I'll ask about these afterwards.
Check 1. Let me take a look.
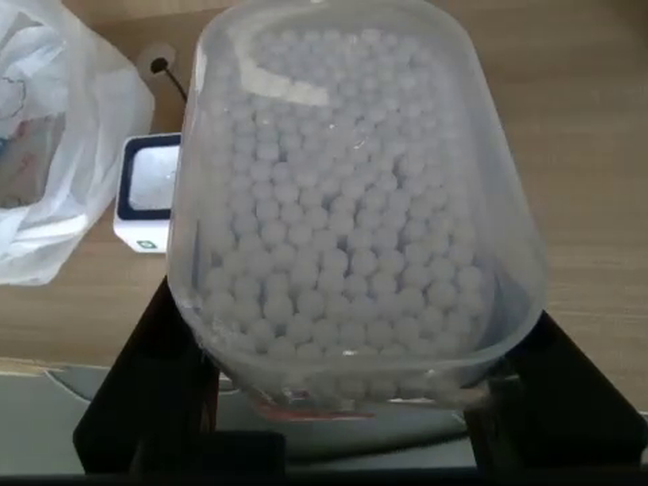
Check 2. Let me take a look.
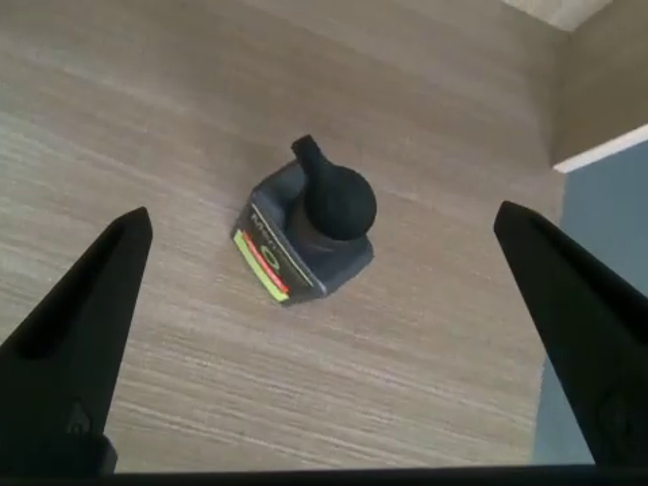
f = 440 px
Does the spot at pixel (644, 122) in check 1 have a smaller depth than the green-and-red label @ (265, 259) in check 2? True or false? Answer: False
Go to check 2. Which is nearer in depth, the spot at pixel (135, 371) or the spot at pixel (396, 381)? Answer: The spot at pixel (135, 371)
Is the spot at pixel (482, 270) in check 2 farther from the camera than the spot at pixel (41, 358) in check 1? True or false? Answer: False
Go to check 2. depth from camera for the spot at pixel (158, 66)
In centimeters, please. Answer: 31.0 centimetres
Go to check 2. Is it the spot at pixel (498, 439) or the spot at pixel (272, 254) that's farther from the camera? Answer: The spot at pixel (498, 439)
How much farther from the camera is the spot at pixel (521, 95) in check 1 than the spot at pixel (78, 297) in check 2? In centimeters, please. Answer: 41.2 centimetres
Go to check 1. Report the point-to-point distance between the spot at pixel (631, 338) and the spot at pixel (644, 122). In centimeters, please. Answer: 22.3 centimetres
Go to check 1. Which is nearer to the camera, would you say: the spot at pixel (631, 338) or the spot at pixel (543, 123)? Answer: The spot at pixel (631, 338)
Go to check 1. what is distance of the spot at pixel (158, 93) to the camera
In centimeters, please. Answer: 56.3 centimetres
